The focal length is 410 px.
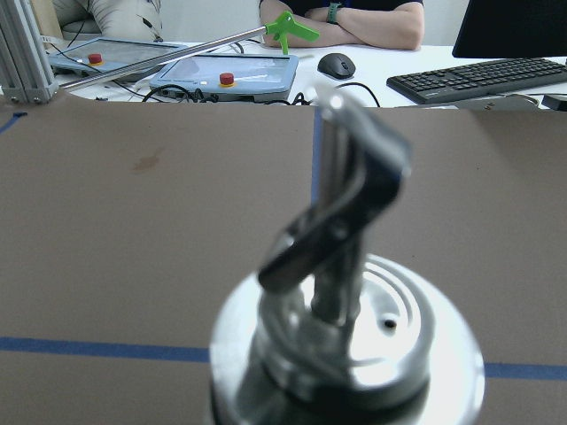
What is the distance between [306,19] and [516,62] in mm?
532

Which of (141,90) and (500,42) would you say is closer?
(500,42)

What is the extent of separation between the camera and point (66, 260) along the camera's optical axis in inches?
13.08

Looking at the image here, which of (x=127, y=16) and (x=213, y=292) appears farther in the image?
(x=127, y=16)

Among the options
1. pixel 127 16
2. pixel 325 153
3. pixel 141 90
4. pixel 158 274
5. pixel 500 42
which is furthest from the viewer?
pixel 127 16

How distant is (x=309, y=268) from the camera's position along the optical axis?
0.552ft

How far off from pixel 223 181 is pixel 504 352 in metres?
0.287

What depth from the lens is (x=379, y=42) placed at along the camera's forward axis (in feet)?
3.595

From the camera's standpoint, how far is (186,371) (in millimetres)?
254

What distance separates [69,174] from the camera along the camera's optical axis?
0.435 metres

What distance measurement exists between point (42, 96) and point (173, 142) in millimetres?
222

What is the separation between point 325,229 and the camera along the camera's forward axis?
0.157 metres

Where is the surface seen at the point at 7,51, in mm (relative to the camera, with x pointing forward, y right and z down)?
(526, -358, -206)

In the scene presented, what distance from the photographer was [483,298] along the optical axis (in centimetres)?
30.0

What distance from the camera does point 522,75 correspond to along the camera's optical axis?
2.990 ft

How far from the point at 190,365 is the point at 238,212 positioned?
0.160m

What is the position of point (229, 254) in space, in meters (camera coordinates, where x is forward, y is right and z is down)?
(0.338, -0.046, 0.036)

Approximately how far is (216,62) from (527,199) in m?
0.757

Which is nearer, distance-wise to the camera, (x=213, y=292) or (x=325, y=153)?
(x=325, y=153)

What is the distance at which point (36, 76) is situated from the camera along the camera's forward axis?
0.546 meters

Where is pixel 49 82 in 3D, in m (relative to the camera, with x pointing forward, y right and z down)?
(0.562, -0.324, -0.177)

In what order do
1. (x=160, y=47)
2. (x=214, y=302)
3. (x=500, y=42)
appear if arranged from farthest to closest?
(x=160, y=47) → (x=500, y=42) → (x=214, y=302)

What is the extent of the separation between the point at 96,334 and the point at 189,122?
1.074 ft
